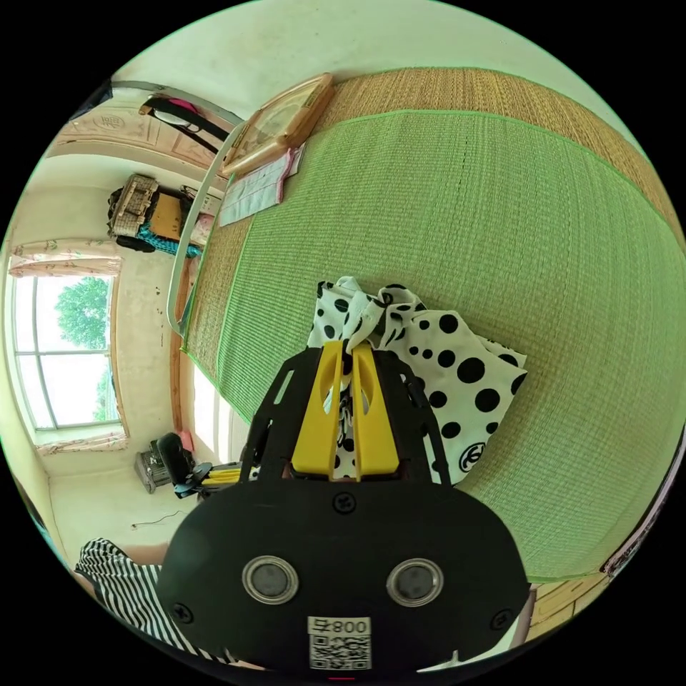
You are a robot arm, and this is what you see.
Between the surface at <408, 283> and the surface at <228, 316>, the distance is 39 cm.
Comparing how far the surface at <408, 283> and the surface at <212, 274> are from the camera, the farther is the surface at <212, 274>.
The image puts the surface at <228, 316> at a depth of 41 cm.
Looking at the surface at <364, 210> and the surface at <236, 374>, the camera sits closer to the surface at <364, 210>.
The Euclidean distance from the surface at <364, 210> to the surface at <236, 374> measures 39 cm.
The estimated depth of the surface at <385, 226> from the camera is 23 cm.
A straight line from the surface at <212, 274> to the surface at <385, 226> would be 50 cm long.
